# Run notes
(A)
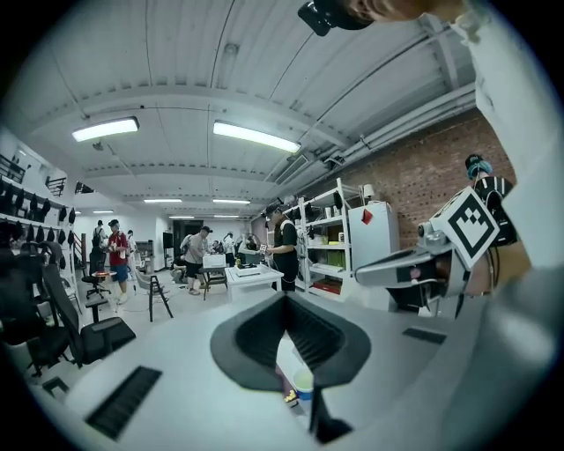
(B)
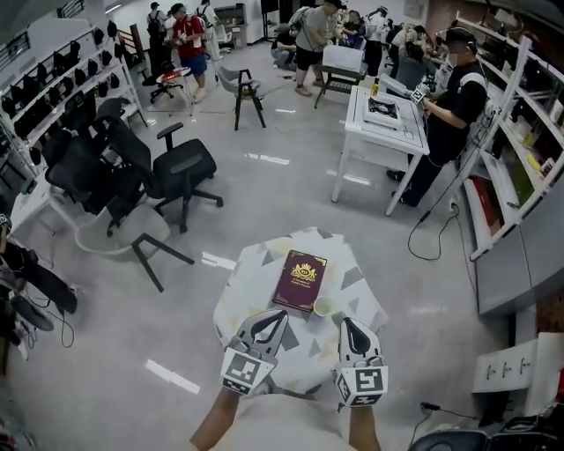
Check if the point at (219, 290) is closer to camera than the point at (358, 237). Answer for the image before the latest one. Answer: no
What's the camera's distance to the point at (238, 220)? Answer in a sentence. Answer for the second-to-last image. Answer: It's 5.45 m away.
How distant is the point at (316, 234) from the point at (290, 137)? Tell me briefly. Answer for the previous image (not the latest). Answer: Approximately 1.78 m.
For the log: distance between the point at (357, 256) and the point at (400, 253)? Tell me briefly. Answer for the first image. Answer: Looks like 1.67 m.
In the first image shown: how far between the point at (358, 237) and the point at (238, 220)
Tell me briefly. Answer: approx 4.82 m
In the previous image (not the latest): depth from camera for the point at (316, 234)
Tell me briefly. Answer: Approximately 2.38 m.
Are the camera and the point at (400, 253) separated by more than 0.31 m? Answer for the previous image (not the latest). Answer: no
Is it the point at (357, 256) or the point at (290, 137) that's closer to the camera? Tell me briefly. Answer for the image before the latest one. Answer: The point at (357, 256), I think.
